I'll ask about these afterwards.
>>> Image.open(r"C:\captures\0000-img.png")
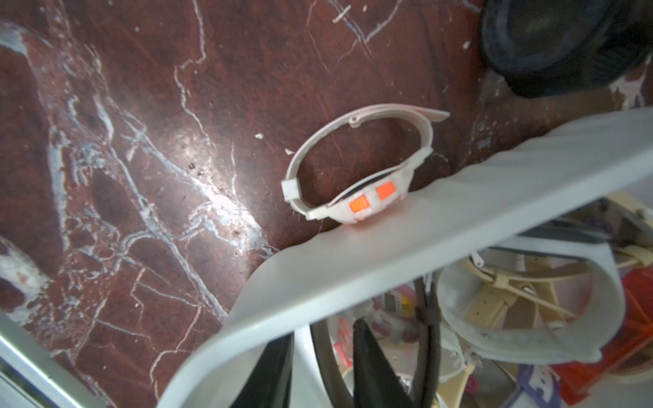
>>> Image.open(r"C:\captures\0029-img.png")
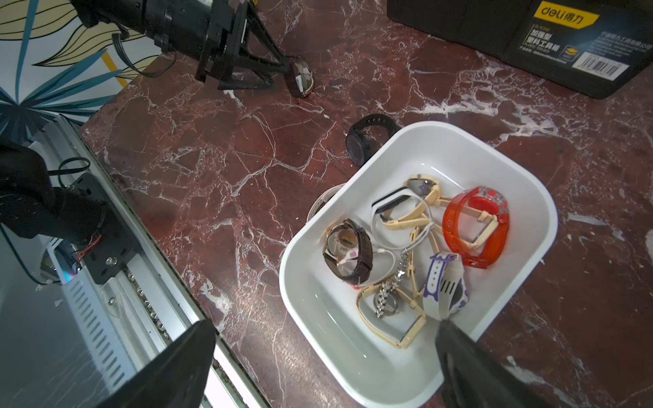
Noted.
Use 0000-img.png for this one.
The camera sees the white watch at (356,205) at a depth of 0.087 m.
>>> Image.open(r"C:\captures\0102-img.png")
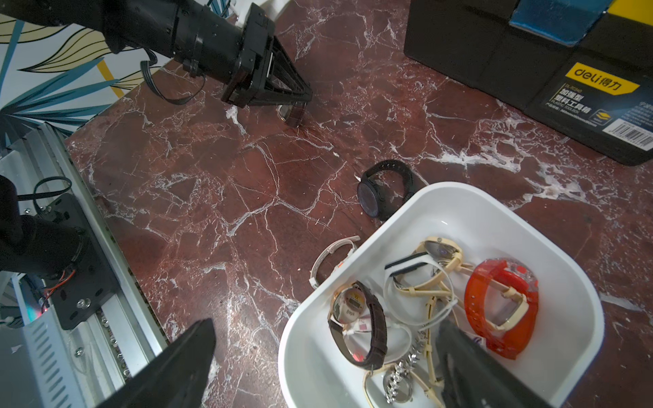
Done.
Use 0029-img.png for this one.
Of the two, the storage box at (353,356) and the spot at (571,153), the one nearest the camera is the storage box at (353,356).
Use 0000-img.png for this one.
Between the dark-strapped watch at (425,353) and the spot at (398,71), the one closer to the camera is the dark-strapped watch at (425,353).
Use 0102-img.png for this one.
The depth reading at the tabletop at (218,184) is 0.345 m.
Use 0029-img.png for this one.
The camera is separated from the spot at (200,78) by 0.304 m.
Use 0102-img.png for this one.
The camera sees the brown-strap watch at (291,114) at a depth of 0.328 m.
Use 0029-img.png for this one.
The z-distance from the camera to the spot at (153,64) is 0.496 m.
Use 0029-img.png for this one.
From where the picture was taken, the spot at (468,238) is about 0.255 m away.
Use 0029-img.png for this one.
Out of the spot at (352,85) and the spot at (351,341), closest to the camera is the spot at (351,341).
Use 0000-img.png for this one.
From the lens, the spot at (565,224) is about 0.095 m away.
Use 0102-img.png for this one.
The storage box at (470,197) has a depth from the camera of 0.228 m.
